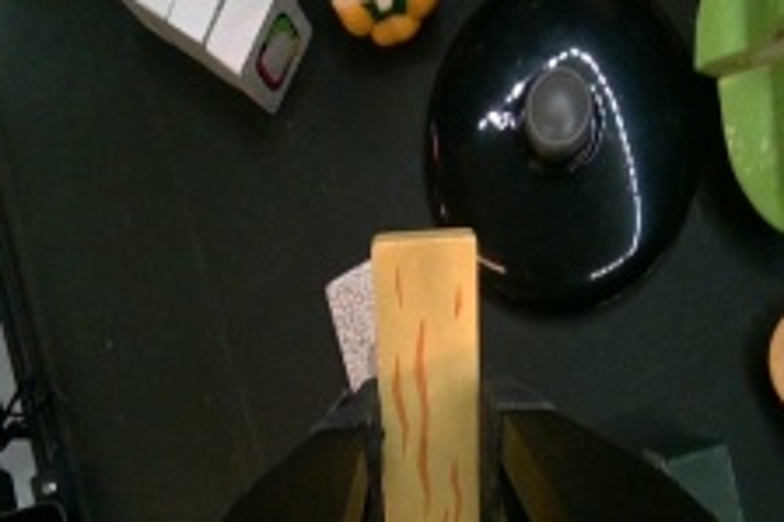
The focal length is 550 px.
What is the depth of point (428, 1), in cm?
24.9
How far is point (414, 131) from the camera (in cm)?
26.4
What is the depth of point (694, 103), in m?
0.23
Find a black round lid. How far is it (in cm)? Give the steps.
Position in the image: (561, 113)
Opposite edges: (428, 140), (694, 140)
Span in pixels = 694 - 428 = 266 px
Physical span ≈ 11.3 cm
Distance from the camera = focal length * physical span / span in pixels = 550 * 11.3 / 266 = 23.4 cm
